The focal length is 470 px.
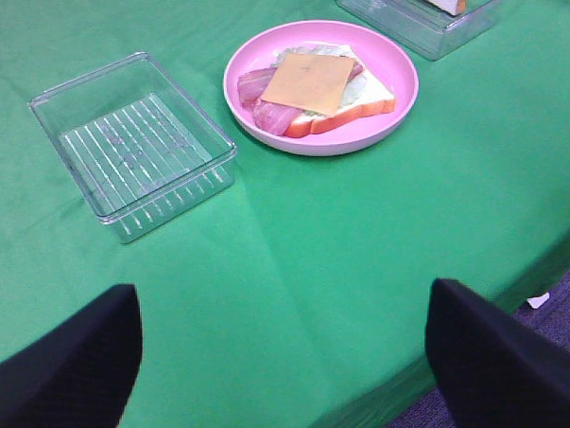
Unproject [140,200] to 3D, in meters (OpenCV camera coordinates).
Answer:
(-0.121, -0.012, 0.389)

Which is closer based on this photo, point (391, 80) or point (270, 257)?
point (270, 257)

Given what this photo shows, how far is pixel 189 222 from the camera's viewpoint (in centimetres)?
43.5

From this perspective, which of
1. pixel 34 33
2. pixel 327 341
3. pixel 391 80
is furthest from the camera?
pixel 34 33

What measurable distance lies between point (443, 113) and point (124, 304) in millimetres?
474

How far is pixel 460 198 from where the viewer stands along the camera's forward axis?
444 mm

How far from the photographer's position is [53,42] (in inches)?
24.01

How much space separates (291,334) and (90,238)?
0.669 feet

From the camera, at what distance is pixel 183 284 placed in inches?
15.68

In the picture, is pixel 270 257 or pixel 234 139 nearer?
pixel 270 257

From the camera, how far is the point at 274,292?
0.393 metres

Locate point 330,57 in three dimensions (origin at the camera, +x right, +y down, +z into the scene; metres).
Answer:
(0.051, -0.176, 0.520)

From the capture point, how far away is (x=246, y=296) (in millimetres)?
390

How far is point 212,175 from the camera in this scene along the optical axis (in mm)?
432

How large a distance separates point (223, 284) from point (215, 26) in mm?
388

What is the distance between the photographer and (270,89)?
0.496 m

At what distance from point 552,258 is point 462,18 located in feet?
0.951

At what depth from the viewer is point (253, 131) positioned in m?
0.471

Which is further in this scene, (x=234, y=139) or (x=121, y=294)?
(x=234, y=139)

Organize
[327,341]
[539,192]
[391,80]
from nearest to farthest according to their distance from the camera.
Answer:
[327,341] → [539,192] → [391,80]

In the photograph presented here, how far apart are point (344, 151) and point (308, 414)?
0.244 meters

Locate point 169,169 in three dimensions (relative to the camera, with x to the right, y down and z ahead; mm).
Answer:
(-117, -45, 472)

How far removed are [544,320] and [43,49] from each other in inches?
43.24
